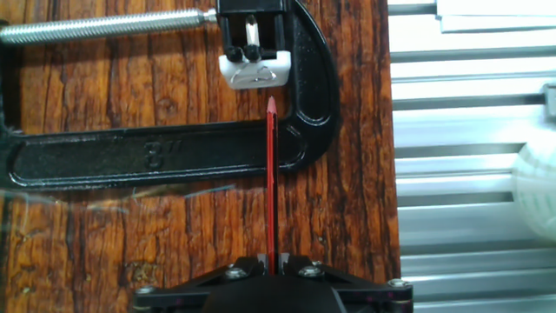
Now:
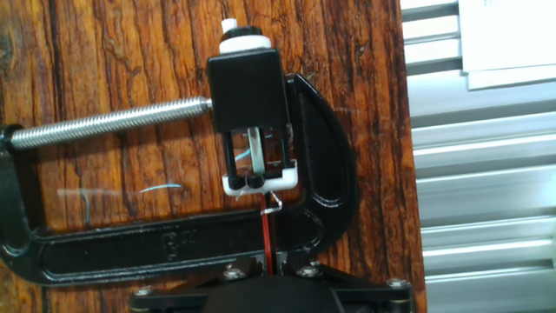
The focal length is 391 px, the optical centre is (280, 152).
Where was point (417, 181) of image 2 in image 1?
[393, 111]
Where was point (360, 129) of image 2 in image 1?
[345, 59]
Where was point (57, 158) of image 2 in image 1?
[43, 64]
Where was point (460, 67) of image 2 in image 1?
[434, 12]
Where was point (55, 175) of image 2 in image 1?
[38, 80]
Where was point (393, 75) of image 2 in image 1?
[376, 12]
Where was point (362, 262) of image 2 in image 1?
[339, 185]
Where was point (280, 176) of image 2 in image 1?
[274, 57]
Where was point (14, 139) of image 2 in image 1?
[3, 33]
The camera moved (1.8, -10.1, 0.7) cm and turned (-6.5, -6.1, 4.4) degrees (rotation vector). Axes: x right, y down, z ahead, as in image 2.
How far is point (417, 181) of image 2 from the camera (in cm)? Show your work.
Same point in image 1: (393, 111)
Lens distortion: small
Without the rotation = (393, 111) rotated by (6.5, 6.1, -4.4) degrees = (437, 52)
Disparity in y = 52 - 181 = -129 px
Pixels from centre = 52 - 152 = -100 px
Depth = (focal length · move down - pixels from centre · move ahead) / disparity = (391 · (-10.1) - (-100) · 0.7) / (-129) = (-3949.1 - (-70)) / (-129) = -3879.1 / (-129) = 30.1 cm
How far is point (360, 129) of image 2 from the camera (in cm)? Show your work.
Same point in image 1: (345, 59)
Lens distortion: small
Without the rotation = (345, 59) rotated by (6.5, 6.1, -4.4) degrees = (382, 1)
Disparity in y = 1 - 129 = -128 px
Pixels from centre = 1 - 152 = -151 px
Depth = (focal length · move down - pixels from centre · move ahead) / disparity = (391 · (-10.1) - (-151) · 0.7) / (-128) = (-3949.1 - (-105.7)) / (-128) = -3843.4 / (-128) = 30.0 cm
